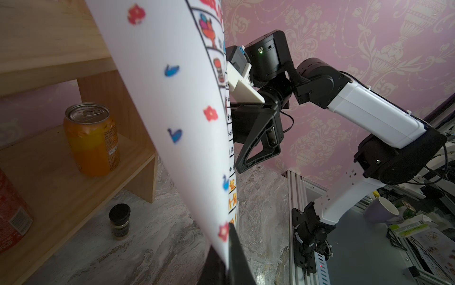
Operator: Figure out the length of the orange can seen at (x=89, y=124).
Robot: 120 mm
Operator: At what distance from the camera does the orange can seen at (x=89, y=124) appear?
Robot: 232 mm
